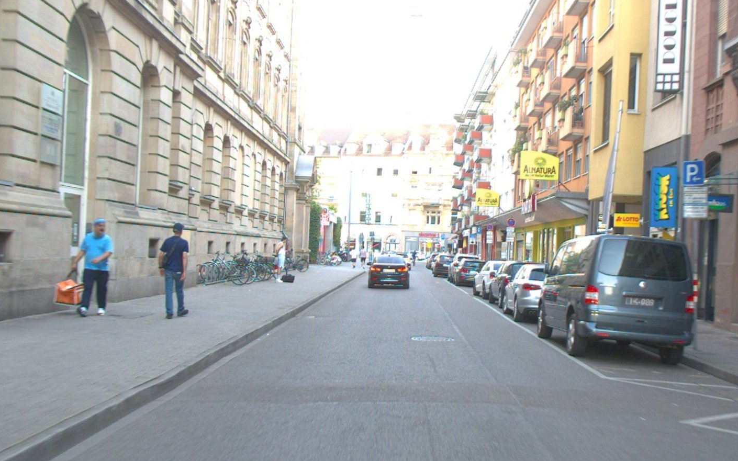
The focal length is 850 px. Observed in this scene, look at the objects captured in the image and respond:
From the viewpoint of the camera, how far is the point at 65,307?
1630 centimetres

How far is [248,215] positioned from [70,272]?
25412 mm

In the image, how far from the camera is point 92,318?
15.3 meters

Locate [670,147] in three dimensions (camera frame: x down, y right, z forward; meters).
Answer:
(-2.31, 8.80, 24.31)

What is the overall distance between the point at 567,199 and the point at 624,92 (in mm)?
8028

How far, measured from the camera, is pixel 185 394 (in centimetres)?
935

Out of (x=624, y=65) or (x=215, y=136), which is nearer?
(x=624, y=65)

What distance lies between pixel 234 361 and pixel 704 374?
704 cm

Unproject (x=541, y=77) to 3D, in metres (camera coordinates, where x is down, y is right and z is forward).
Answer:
(-7.68, 9.06, 44.08)

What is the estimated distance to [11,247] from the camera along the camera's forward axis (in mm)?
14282

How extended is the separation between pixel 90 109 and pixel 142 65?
255 cm

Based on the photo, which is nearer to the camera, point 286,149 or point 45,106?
point 45,106

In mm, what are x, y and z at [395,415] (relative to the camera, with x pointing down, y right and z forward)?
(1700, 261, 8131)

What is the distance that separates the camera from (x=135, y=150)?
21.2 m

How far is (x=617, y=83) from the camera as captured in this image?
2708 cm

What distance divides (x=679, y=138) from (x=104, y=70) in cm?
1538

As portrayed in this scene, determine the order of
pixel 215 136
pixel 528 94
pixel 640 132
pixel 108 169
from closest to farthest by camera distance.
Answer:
pixel 108 169
pixel 640 132
pixel 215 136
pixel 528 94

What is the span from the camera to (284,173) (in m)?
54.6

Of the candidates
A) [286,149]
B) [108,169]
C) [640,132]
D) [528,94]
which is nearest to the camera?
[108,169]

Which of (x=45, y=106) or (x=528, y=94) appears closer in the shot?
(x=45, y=106)

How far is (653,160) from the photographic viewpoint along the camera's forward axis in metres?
26.0

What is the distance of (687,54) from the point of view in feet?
75.0

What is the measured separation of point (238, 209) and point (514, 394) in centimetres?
3048
